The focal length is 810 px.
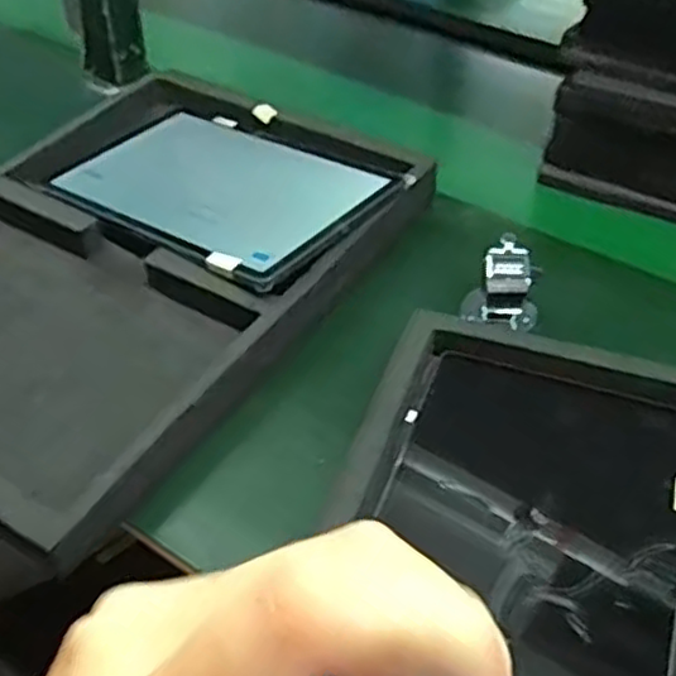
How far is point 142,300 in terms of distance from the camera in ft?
1.954

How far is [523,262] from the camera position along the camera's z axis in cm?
56.6

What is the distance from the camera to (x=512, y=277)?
0.562 m

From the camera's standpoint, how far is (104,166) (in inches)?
28.11

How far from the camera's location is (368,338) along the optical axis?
609mm

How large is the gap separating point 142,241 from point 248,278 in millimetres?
107

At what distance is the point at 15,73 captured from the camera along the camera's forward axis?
0.869m

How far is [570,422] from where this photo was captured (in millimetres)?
494

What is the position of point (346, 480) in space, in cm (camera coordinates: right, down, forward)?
(0.6, 8.1, 44.5)

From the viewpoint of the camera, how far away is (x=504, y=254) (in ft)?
1.859

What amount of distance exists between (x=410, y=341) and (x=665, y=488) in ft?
0.591

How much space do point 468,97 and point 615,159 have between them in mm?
776

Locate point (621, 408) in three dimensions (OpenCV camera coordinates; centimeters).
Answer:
(17.7, 4.6, 50.0)

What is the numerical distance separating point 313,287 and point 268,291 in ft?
0.134

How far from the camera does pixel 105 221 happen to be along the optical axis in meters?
0.636

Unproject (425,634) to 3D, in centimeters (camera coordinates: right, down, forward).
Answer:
(1.2, 4.0, 10.3)
